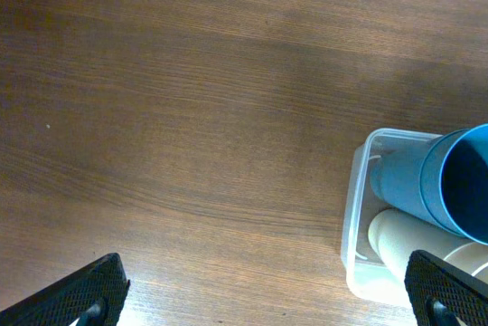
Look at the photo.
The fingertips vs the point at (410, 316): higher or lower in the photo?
The fingertips are higher in the photo.
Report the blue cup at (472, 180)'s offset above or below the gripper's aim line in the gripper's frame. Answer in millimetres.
Go 72 millimetres down.
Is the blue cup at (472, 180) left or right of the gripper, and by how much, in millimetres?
Should be 204 millimetres right.
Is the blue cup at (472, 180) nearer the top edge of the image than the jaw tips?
Yes.
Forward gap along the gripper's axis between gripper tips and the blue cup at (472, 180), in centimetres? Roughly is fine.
About 18 centimetres.
